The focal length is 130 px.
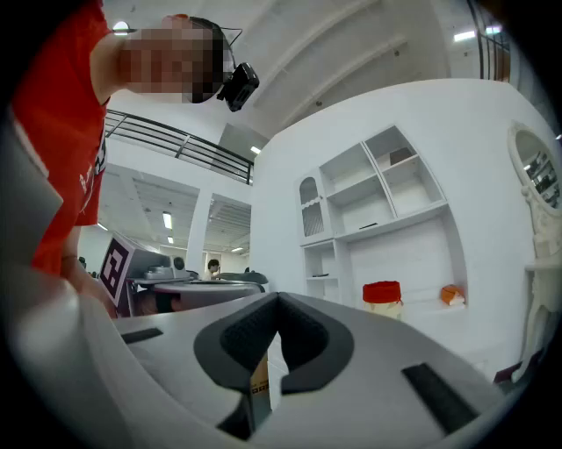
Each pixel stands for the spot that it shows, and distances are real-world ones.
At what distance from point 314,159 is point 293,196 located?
0.507 m

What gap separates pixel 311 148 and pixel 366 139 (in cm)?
87.1

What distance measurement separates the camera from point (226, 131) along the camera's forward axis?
10.117ft

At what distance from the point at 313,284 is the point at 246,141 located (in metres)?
3.908

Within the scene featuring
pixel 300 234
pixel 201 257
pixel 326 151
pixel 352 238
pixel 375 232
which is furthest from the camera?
pixel 201 257

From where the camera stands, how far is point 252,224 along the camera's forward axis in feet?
7.464

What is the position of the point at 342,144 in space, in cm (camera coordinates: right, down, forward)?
(61.2, -80.1, 114.5)

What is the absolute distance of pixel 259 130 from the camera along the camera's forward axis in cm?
323.4

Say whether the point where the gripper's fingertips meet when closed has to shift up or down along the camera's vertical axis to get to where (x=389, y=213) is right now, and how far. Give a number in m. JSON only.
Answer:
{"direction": "up", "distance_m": 0.125}

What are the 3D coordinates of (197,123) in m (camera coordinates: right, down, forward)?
(-2.082, -2.491, 2.474)

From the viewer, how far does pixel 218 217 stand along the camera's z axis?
3.142 metres

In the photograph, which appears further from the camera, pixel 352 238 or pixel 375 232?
pixel 352 238

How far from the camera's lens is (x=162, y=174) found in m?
1.534

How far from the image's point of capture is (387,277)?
688 mm

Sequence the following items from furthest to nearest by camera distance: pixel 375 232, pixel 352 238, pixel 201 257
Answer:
pixel 201 257
pixel 352 238
pixel 375 232

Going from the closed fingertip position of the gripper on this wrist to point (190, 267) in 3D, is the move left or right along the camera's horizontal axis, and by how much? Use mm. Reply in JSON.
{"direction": "left", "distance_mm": 1177}

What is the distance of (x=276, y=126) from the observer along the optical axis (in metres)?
3.448

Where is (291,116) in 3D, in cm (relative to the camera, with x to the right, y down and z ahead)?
(28.2, -297.8, 306.3)

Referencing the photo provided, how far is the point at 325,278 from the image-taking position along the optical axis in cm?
81.2

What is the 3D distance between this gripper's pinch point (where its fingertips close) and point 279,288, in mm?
1483

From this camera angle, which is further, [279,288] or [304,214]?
[279,288]

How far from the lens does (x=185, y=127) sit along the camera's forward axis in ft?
7.341

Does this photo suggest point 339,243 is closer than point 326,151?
Yes

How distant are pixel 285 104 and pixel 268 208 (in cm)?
310.5

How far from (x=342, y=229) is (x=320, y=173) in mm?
481

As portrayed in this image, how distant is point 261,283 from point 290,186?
3.965 ft

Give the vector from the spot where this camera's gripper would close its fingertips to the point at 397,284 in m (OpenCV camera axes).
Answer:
(0.505, 0.208, 0.329)
